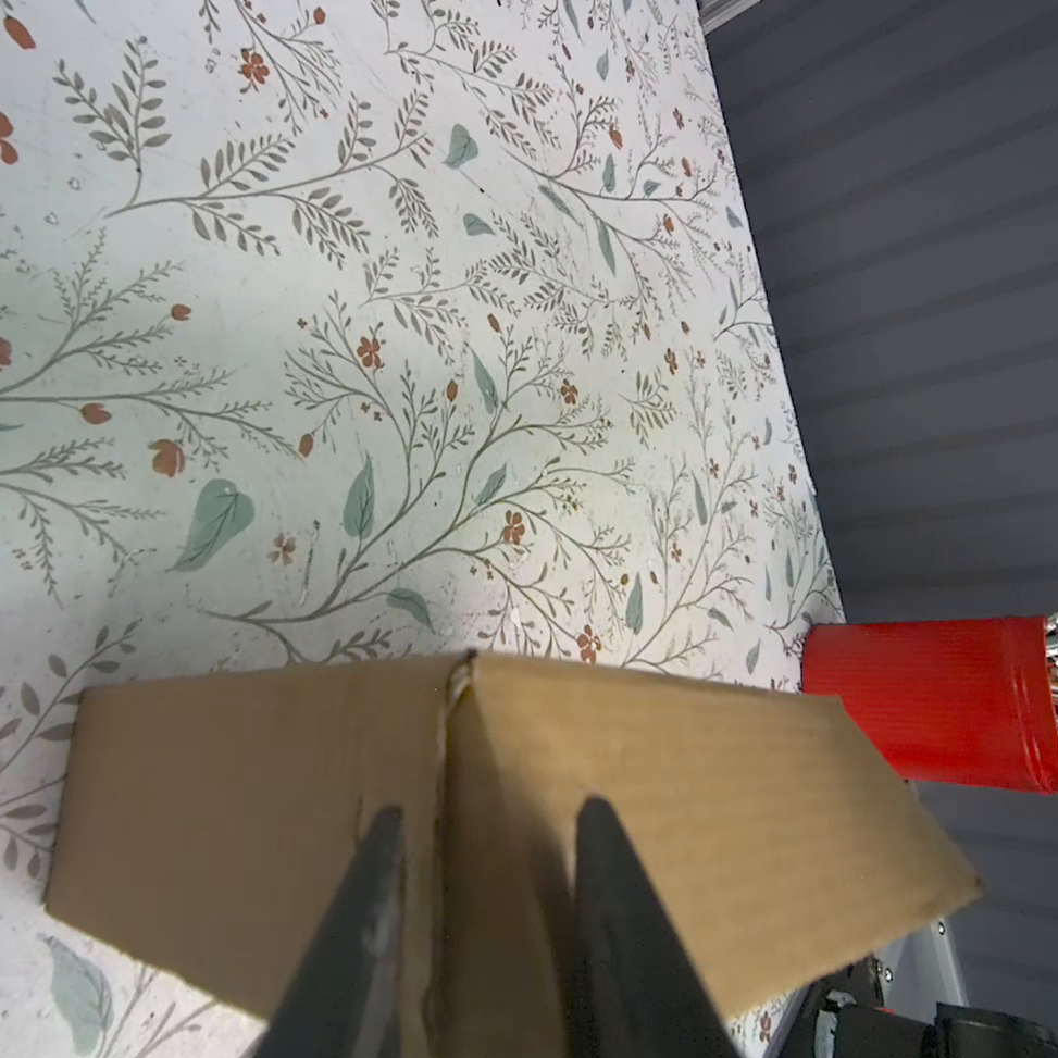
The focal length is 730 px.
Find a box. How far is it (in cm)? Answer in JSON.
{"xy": [631, 770], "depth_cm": 11.6}
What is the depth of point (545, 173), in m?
0.434
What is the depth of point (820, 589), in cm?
62.1
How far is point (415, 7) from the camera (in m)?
0.373
